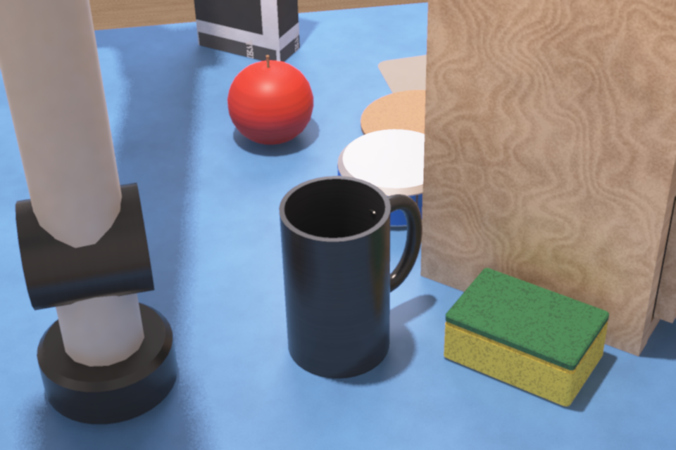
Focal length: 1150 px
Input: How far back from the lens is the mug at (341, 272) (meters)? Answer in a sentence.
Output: The depth is 0.660 m.
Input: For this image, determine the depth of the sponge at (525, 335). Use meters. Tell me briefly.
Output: Estimated at 0.684 m.
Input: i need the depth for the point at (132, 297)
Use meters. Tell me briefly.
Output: About 0.665 m.
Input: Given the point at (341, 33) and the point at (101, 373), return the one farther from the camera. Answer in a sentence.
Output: The farther one is the point at (341, 33).
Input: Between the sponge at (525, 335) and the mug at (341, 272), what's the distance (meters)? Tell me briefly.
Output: Looks like 0.118 m.
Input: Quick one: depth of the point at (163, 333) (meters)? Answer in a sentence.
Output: It's 0.695 m away.
